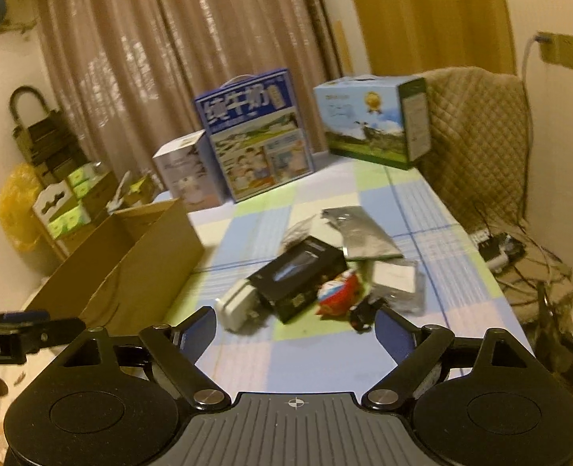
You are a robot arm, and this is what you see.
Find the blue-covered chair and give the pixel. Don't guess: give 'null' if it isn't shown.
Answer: null
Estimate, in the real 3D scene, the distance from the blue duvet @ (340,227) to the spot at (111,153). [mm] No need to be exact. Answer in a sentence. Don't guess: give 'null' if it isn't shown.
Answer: null
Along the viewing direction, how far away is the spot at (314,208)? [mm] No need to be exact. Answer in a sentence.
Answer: It's roughly 613 millimeters from the lens.
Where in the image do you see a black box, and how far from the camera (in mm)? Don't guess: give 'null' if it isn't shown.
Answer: (296,279), 389 millimeters
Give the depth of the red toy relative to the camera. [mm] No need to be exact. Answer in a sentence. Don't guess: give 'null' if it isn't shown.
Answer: I'd say 352 millimeters.
